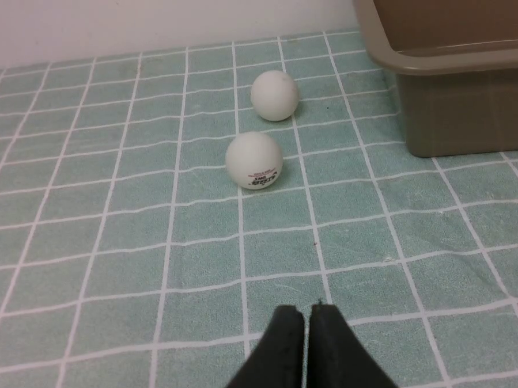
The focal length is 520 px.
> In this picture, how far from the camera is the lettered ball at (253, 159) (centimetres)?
It's about 34.5 cm away.
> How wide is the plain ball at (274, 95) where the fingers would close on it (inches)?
About 1.5 in across.
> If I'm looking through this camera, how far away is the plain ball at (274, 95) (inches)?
16.1 in or so.
